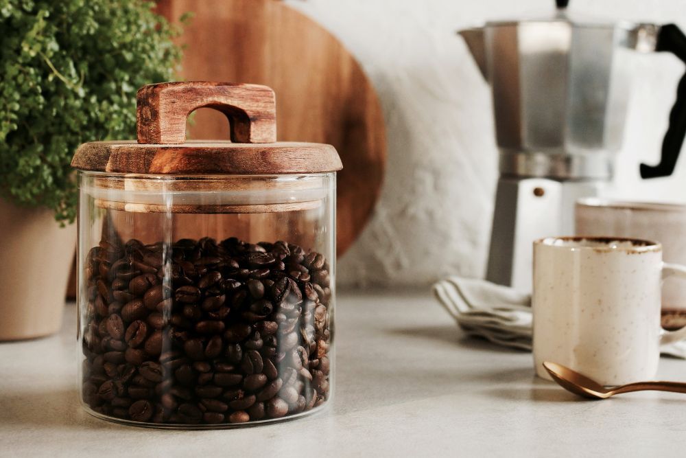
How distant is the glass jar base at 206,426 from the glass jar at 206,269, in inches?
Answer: Roughly 2.6 inches.
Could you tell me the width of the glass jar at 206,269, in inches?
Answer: Maybe 4.3 inches.
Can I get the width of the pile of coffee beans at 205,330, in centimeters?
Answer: Around 10.5 centimeters across.
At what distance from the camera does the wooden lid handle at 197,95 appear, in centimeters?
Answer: Maybe 55.3 centimeters.
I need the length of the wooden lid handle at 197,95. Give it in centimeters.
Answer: Maybe 6.1 centimeters.
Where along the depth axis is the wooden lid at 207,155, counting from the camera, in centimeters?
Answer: Close to 52.1 centimeters.
